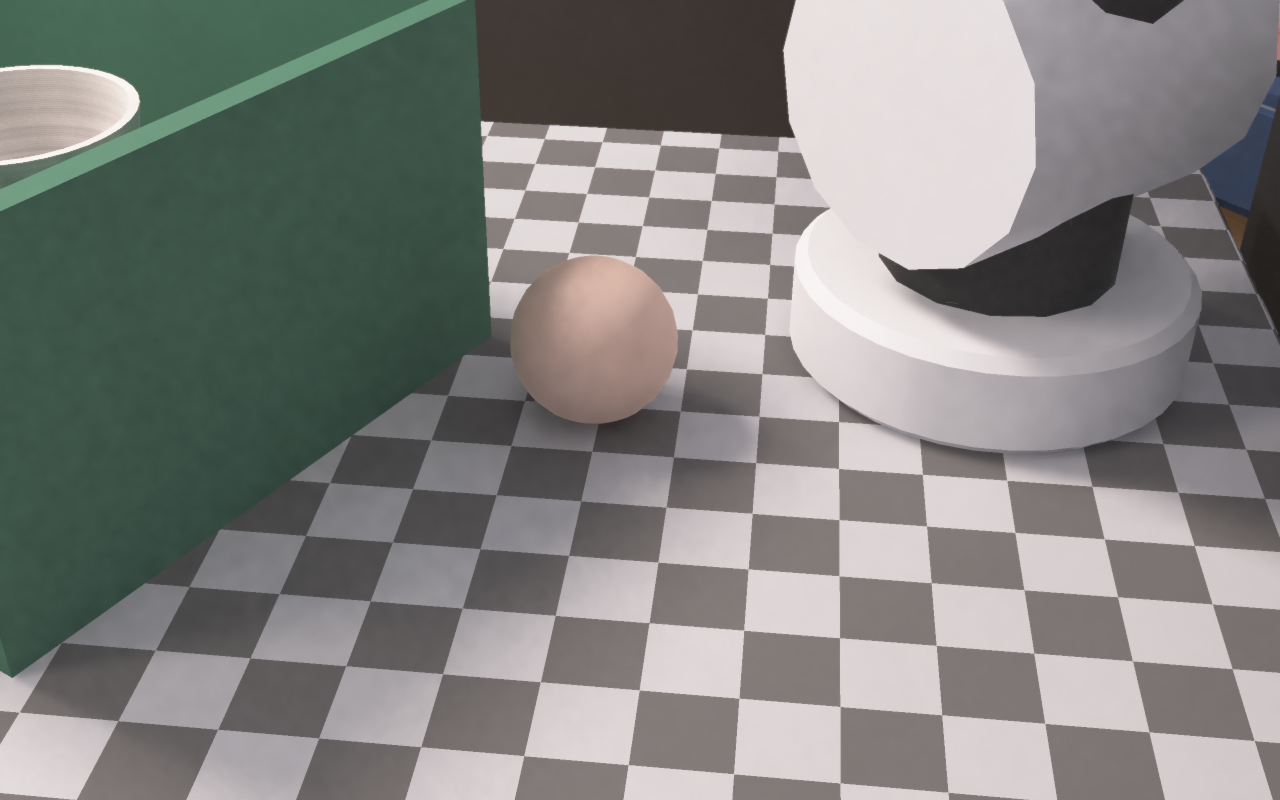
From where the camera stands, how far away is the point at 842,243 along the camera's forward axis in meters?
0.516

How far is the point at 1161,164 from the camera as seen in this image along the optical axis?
0.457 metres

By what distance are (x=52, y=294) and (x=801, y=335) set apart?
0.788 feet

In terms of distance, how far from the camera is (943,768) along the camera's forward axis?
369 millimetres

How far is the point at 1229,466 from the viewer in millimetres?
472

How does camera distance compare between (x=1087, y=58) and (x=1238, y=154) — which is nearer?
(x=1087, y=58)

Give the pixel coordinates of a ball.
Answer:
[593, 339]

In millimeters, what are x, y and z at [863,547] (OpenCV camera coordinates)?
(64, 42, 438)

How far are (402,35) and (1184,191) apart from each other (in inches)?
13.70

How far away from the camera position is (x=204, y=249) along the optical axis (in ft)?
1.316

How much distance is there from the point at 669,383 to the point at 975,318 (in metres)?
0.101

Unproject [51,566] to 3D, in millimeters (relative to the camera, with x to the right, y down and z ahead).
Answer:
(-149, 42, 390)

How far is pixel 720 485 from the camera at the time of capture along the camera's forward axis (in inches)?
18.16

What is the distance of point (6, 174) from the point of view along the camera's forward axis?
454mm

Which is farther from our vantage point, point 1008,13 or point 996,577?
point 996,577

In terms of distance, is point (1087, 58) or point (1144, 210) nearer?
point (1087, 58)

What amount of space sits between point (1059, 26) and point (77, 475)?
280 mm

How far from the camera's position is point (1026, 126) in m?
0.408
